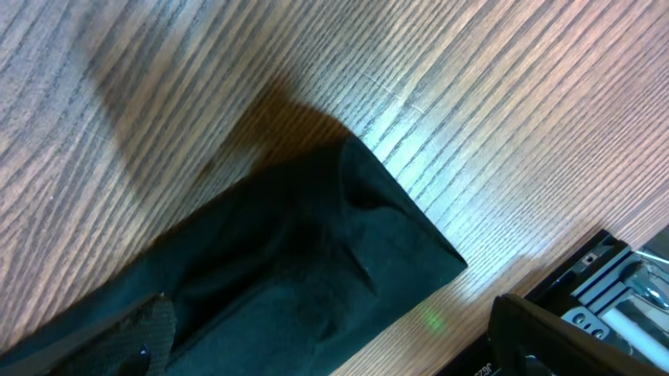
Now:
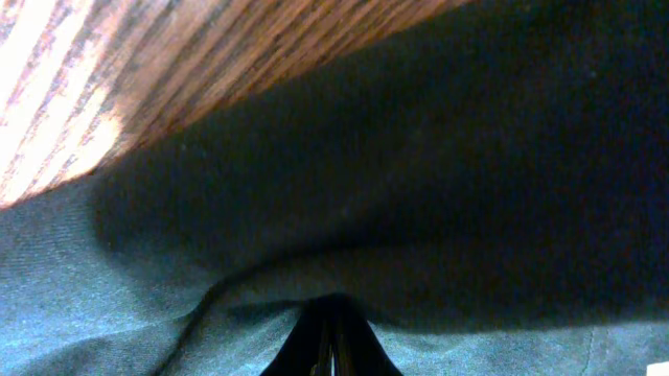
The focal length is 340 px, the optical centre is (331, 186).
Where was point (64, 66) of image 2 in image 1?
[93, 246]
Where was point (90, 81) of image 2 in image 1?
[103, 249]
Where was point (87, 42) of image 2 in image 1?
[102, 236]
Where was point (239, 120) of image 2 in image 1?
[165, 246]
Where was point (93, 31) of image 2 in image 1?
[104, 232]
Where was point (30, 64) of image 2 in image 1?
[81, 249]
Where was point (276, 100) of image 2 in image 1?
[177, 235]
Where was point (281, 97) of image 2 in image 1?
[179, 234]
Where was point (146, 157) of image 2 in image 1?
[129, 271]
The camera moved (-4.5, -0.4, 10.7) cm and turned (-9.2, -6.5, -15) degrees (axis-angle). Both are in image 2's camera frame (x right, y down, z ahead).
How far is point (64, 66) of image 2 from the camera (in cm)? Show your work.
In image 1: (93, 246)
Lens distortion: small
Without the rotation = (93, 246) rotated by (9.2, 6.5, 15) degrees = (146, 135)
Disparity in x = 146 − 64 = 82 px
Pixels from centre = 146 − 331 = -185 px
Depth = (focal length × move right − pixels from centre × move ahead) / disparity = (340 × (-4.5) − (-185) × 10.7) / 82 = (-1530 − (-1979.5)) / 82 = 449.5 / 82 = 5.5 cm
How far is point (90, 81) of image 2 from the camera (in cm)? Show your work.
In image 1: (103, 249)
Lens distortion: small
Without the rotation = (103, 249) rotated by (9.2, 6.5, 15) degrees = (155, 140)
Disparity in x = 155 − 90 = 65 px
Pixels from centre = 155 − 331 = -176 px
Depth = (focal length × move right − pixels from centre × move ahead) / disparity = (340 × (-4.5) − (-176) × 10.7) / 65 = (-1530 − (-1883.2)) / 65 = 353.2 / 65 = 5.4 cm
